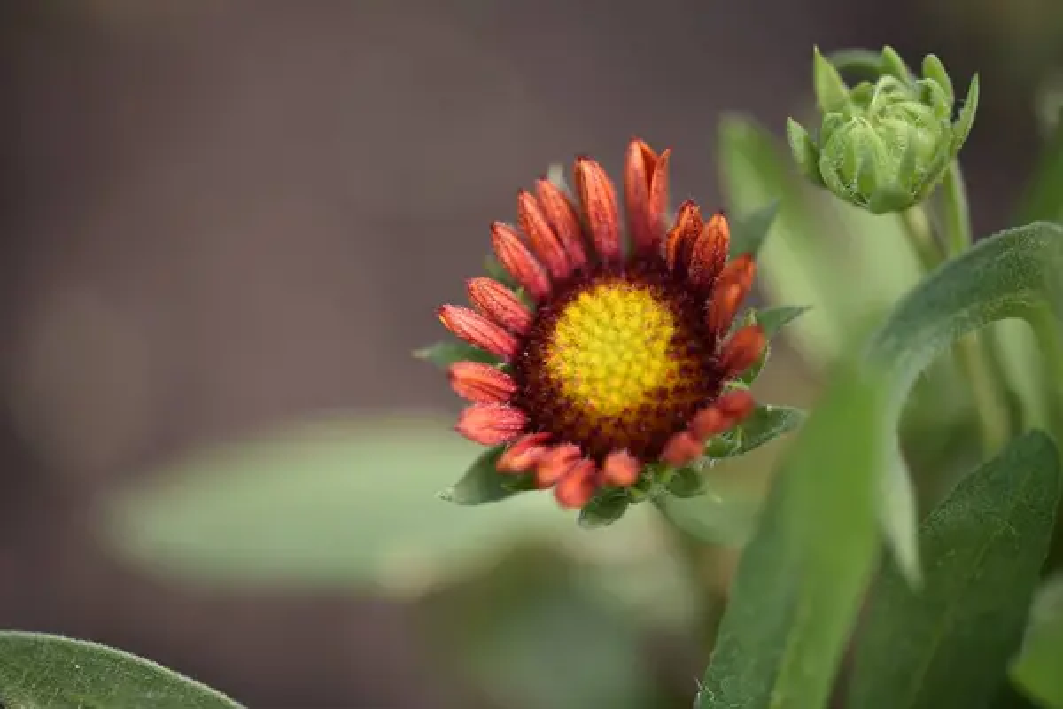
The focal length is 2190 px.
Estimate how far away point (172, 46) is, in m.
0.411
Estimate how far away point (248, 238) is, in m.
0.400
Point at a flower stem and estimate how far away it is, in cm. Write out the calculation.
Position in the image: (978, 341)
Endpoints: (954, 160), (996, 451)
Size in pixels = sqrt((996 - 954)^2 + (451 - 160)^2) = 294 px
True size ≈ 3.3 cm
Distance = focal length * true size / size in pixels = 2190 * 3.3 / 294 = 24.6 cm
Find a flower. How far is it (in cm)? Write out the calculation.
Position in the image: (605, 335)
Endpoints: (544, 488), (668, 151)
Size in pixels = sqrt((668 - 544)^2 + (488 - 151)^2) = 359 px
True size ≈ 3.6 cm
Distance = focal length * true size / size in pixels = 2190 * 3.6 / 359 = 22.0 cm
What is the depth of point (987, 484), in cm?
21.1
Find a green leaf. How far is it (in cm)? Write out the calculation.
Position in the image: (323, 511)
Endpoints: (103, 522), (567, 514)
Size in pixels = sqrt((567 - 103)^2 + (522 - 514)^2) = 464 px
True size ≈ 6.5 cm
Distance = focal length * true size / size in pixels = 2190 * 6.5 / 464 = 30.7 cm
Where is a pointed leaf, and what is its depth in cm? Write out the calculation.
Position in the image: (814, 243)
Endpoints: (721, 121), (870, 316)
Size in pixels = sqrt((870 - 721)^2 + (316 - 121)^2) = 245 px
True size ≈ 3.2 cm
Distance = focal length * true size / size in pixels = 2190 * 3.2 / 245 = 28.6 cm
